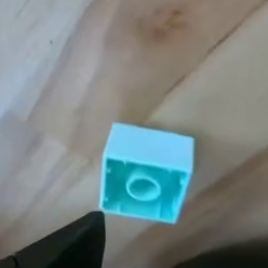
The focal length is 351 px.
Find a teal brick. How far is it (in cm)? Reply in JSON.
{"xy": [148, 171], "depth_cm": 13.0}
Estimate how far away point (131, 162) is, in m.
0.127
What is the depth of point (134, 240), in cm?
19.7
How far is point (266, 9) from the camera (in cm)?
10.8
